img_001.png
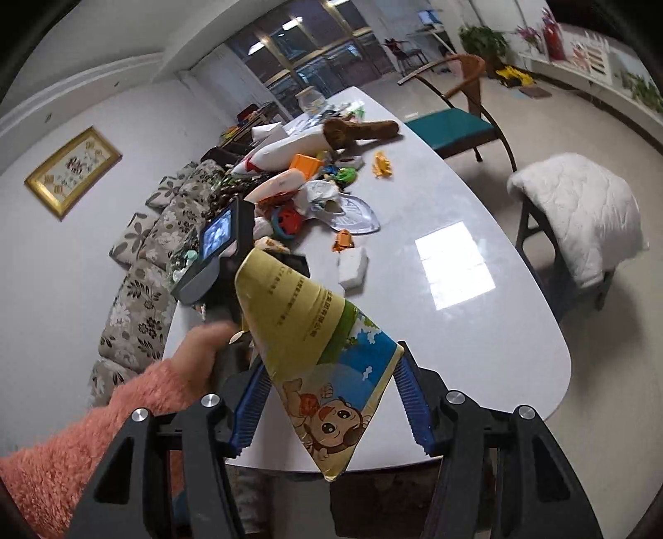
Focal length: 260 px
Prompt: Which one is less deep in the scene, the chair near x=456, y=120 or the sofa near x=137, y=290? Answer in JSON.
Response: {"value": "chair"}

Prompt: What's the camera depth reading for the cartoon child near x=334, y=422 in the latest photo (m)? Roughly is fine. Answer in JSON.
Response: {"value_m": 0.09}

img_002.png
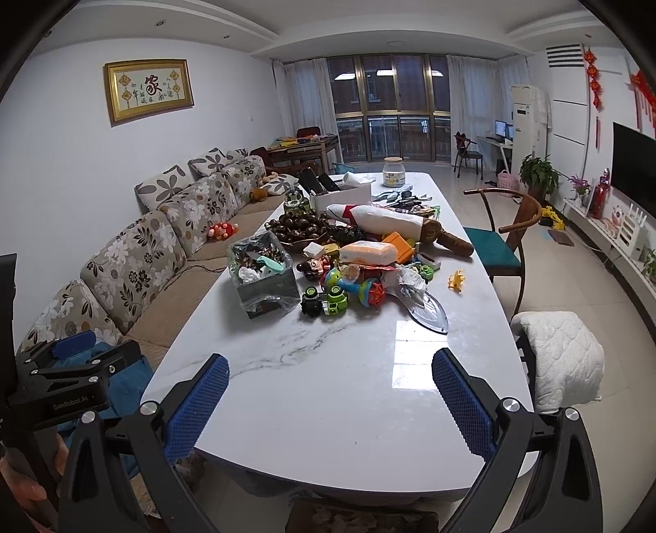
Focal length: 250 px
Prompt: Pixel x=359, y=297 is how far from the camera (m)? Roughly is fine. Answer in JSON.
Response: {"value_m": 0.59}

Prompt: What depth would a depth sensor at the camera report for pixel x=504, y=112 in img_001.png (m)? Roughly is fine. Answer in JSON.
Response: {"value_m": 1.41}

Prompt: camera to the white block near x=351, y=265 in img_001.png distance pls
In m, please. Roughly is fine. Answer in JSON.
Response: {"value_m": 0.34}

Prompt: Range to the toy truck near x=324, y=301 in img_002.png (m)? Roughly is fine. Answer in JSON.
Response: {"value_m": 0.55}

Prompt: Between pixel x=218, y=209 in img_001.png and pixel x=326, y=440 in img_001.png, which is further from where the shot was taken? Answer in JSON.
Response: {"value": "pixel x=218, y=209 in img_001.png"}

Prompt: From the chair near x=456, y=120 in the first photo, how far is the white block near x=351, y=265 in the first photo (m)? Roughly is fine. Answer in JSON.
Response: {"value_m": 1.12}

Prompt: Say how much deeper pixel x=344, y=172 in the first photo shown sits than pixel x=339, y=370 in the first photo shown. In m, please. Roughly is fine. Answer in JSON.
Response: {"value_m": 0.38}

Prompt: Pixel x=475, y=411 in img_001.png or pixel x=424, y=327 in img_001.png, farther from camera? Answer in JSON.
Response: {"value": "pixel x=424, y=327 in img_001.png"}

